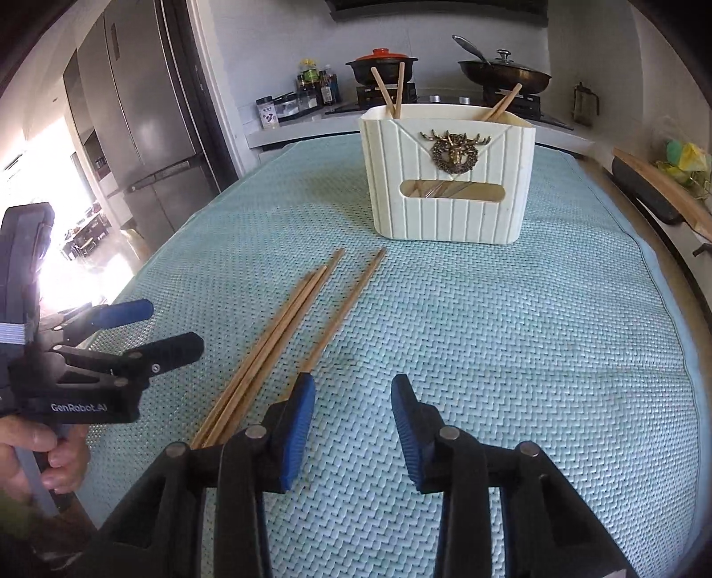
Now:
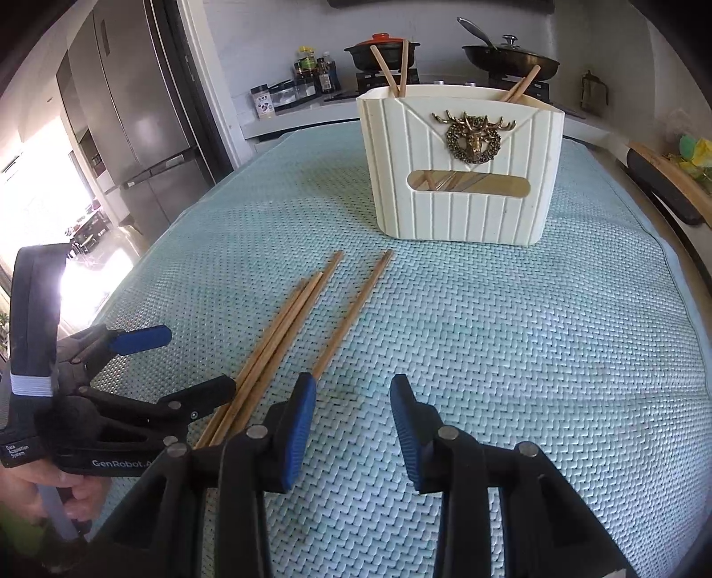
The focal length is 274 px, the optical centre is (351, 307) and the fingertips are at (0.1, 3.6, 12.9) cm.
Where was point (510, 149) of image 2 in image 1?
[486, 161]
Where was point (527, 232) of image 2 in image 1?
[505, 232]
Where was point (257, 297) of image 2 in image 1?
[268, 287]
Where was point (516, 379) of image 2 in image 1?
[492, 351]
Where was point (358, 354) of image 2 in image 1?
[356, 329]
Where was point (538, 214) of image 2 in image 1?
[513, 217]
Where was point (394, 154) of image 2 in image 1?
[389, 166]
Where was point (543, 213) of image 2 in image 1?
[518, 216]
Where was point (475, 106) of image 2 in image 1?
[457, 125]
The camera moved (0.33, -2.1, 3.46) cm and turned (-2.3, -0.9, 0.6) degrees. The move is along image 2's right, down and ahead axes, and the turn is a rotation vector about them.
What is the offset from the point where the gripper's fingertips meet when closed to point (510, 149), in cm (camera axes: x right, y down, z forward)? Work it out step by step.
In image 1: (486, 161)
Lens distortion: too large to triangulate
Depth by eye: about 14.4 cm
Right of the camera: about 11.1 cm
Down from the camera: about -11.1 cm
Offset = (right, down, depth) - fingertips = (11.1, -11.1, 14.4) - (0.1, 3.6, 12.9) = (11.0, -14.7, 1.5) cm
If I closed now, would that point be between the fingertips? no
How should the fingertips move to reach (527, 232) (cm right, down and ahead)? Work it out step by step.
In image 1: (505, 232)
Lens distortion: too large to triangulate
Depth by eye: about 19.2 cm
Right of the camera: about 15.0 cm
Down from the camera: about -6.5 cm
Offset = (right, down, depth) - fingertips = (15.0, -6.5, 19.2) - (0.1, 3.6, 12.9) = (14.9, -10.1, 6.3) cm
If I closed now, would that point be between the fingertips? no
